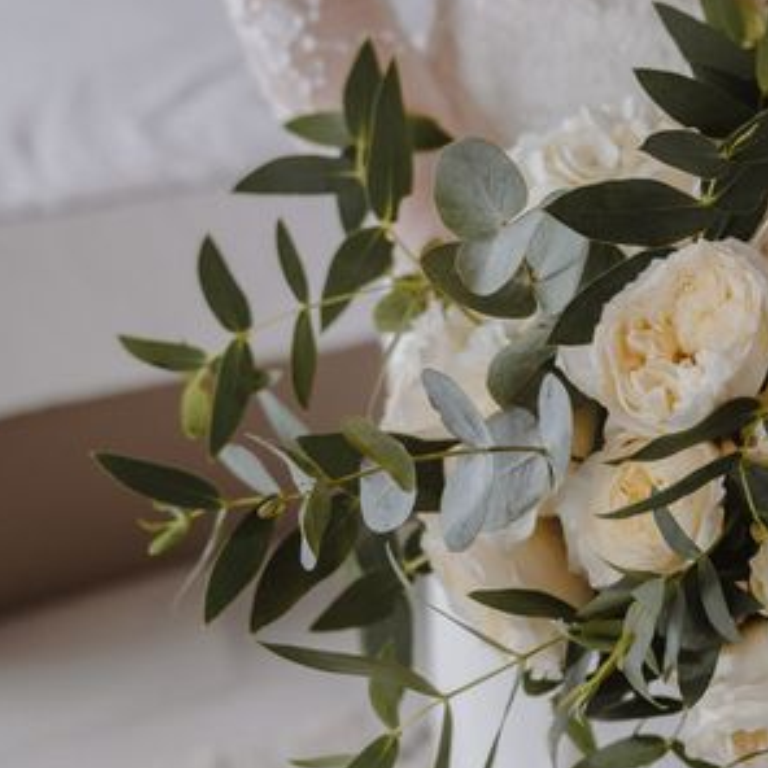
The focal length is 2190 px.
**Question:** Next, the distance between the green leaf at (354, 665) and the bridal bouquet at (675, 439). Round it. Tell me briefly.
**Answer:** Looks like 17 centimetres.

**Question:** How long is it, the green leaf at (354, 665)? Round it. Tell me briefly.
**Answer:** 7 centimetres.

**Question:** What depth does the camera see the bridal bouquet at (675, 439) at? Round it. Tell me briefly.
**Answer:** Approximately 83 centimetres.

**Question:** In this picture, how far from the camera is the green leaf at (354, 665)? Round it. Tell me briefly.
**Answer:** Approximately 89 centimetres.

